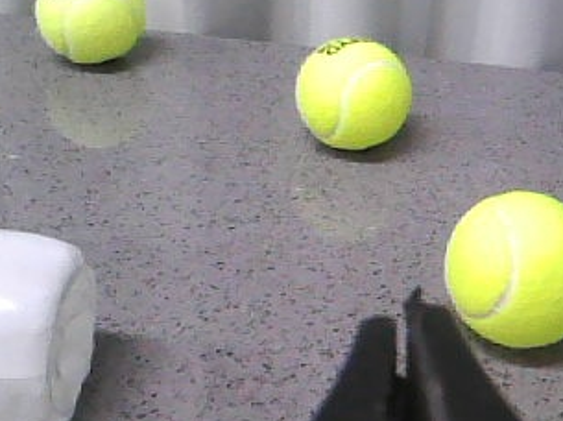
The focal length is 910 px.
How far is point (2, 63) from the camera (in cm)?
61.4
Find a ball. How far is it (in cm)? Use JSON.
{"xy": [521, 253], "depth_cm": 37.0}
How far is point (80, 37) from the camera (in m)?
0.586
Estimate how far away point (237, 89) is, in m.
0.609
